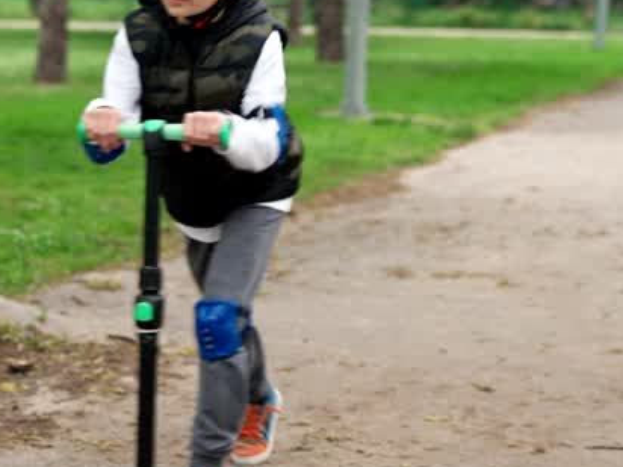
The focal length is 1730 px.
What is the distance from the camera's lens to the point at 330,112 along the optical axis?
19.6m

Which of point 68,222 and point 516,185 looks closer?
point 68,222

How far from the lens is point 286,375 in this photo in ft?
23.4

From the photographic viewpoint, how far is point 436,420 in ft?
21.0

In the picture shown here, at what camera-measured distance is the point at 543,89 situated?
2510cm

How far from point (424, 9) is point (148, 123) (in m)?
57.8

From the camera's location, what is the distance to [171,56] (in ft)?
15.9

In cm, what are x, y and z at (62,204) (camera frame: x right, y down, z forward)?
(-171, -20, 1186)

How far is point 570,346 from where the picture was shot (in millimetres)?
7799

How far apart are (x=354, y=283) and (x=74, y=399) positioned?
296 cm

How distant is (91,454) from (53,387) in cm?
99

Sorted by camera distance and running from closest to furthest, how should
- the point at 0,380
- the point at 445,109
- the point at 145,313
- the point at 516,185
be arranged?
1. the point at 145,313
2. the point at 0,380
3. the point at 516,185
4. the point at 445,109

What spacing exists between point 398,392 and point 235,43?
2.43 metres

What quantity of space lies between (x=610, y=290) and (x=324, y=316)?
5.61 ft

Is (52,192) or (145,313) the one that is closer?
(145,313)

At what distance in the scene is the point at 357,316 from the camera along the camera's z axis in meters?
8.42

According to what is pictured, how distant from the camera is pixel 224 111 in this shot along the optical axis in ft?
15.8

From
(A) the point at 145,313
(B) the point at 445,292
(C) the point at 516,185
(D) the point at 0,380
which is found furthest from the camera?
(C) the point at 516,185

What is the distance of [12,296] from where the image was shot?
855 cm

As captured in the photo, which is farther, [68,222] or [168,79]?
[68,222]

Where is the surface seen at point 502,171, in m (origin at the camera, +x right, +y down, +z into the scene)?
(1.60, -0.52, 14.80)

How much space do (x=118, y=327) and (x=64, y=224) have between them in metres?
3.03

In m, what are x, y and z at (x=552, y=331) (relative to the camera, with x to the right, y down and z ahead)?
(1.11, 0.45, 8.13)
